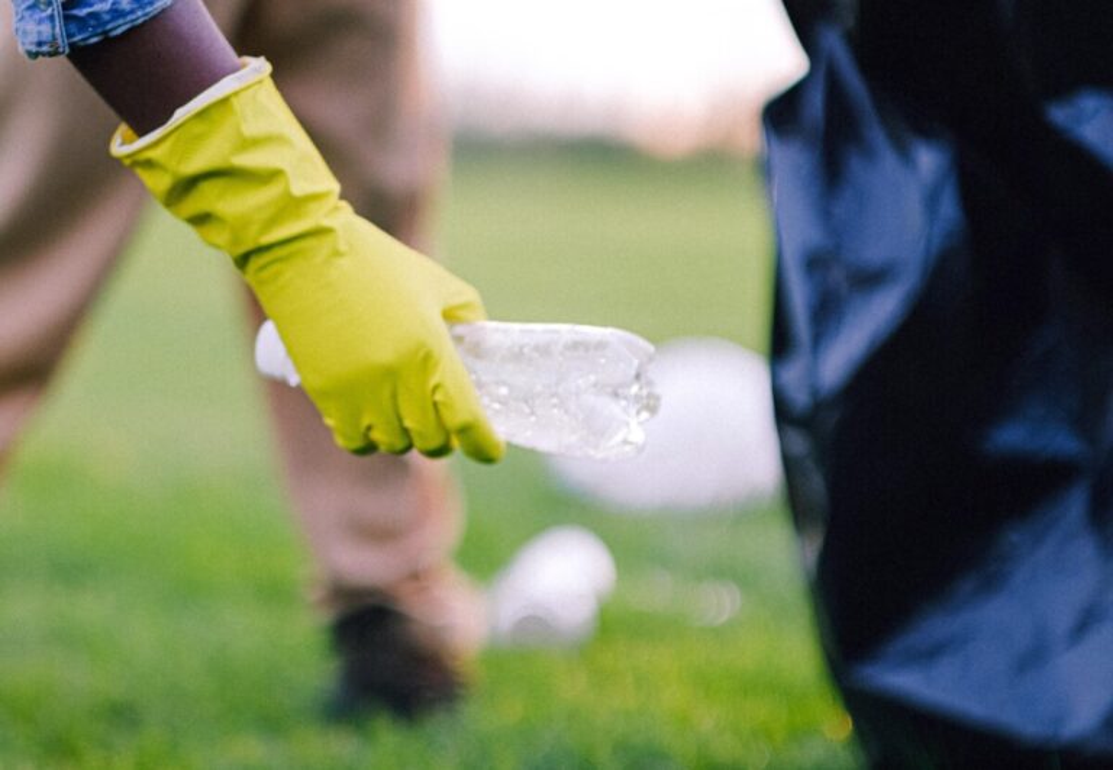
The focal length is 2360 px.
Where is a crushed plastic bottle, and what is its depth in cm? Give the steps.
Pixel: (542, 382)
Opposite edges: (255, 341), (655, 399)
Apparent size = √((655 − 255)² + (399 − 341)²) = 404 px
Physical size ≈ 21.8 cm
Distance = focal length × physical size / apparent size = 2360 × 21.8 / 404 = 127.3 cm
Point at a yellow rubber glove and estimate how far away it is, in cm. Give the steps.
Pixel: (321, 271)
Opposite edges: (184, 106), (483, 460)
Apparent size = √((483 − 184)² + (460 − 106)²) = 463 px
Physical size ≈ 23.3 cm
Distance = focal length × physical size / apparent size = 2360 × 23.3 / 463 = 118.8 cm
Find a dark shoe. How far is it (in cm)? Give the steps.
Pixel: (390, 667)
Opposite edges: (332, 641), (458, 698)
Apparent size = √((458 − 332)² + (698 − 641)²) = 138 px
Physical size ≈ 10.2 cm
Distance = focal length × physical size / apparent size = 2360 × 10.2 / 138 = 174.4 cm
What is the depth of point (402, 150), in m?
1.673
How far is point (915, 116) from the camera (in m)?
1.275
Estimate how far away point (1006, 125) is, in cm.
124.1
